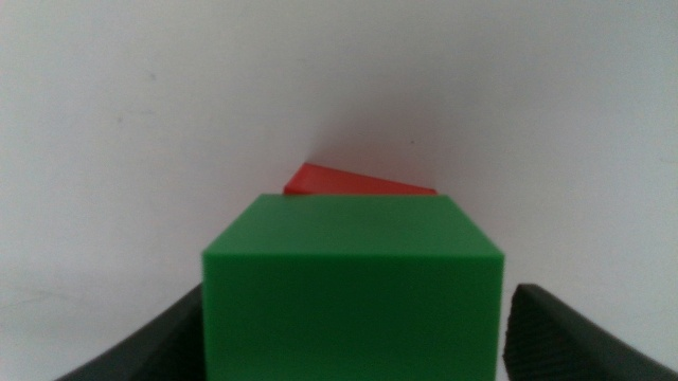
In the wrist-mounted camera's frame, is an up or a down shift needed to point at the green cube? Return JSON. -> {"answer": "up"}
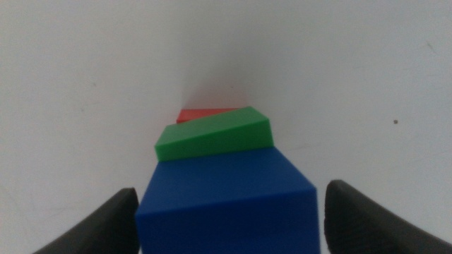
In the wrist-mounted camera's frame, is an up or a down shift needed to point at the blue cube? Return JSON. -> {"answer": "up"}
